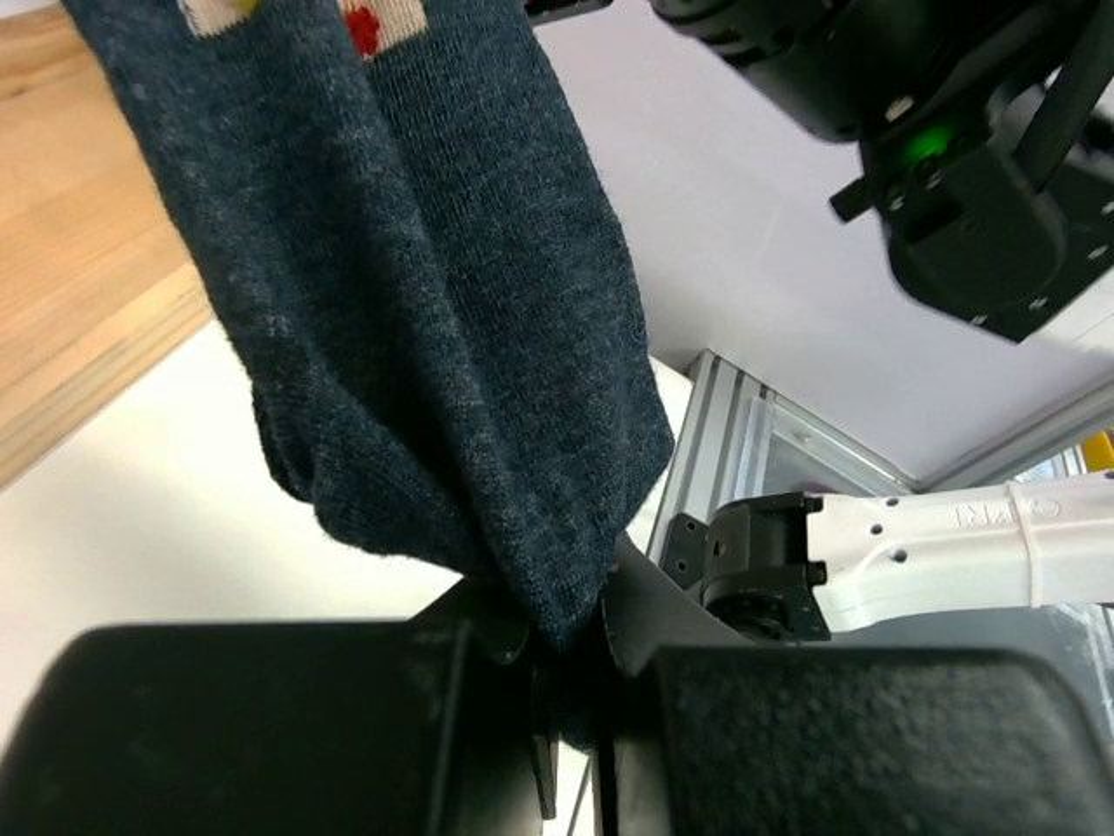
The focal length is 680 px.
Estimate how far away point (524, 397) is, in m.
0.08
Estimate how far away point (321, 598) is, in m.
0.40
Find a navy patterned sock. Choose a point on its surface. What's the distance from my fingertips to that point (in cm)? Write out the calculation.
Where the fingertips would meet: at (570, 507), depth ≈ 14.9 cm
Navy patterned sock: at (373, 169), depth ≈ 6.8 cm
Forward = object depth − fingertip depth = 6.8 − 14.9 = -8.1 cm
Right of the fingertips ≈ -2.0 cm
Down from the fingertips ≈ -4.4 cm
Total distance = √(forward² + right² + down²) = √((-8.1)² + (-2.0)² + (-4.4)²) = 9.4 cm
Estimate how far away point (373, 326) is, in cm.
7.3
